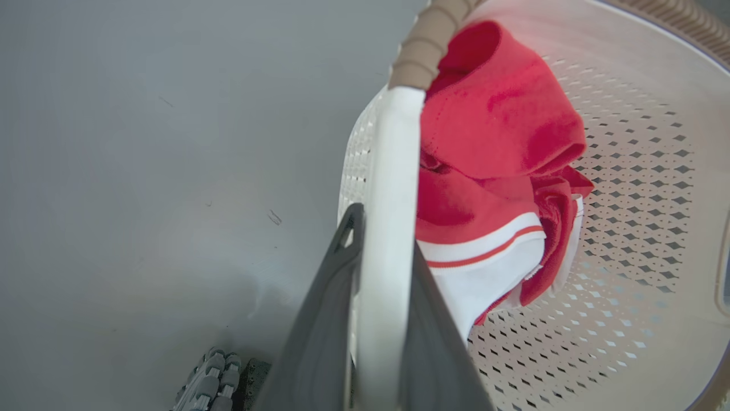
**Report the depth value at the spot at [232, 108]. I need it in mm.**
About 270 mm

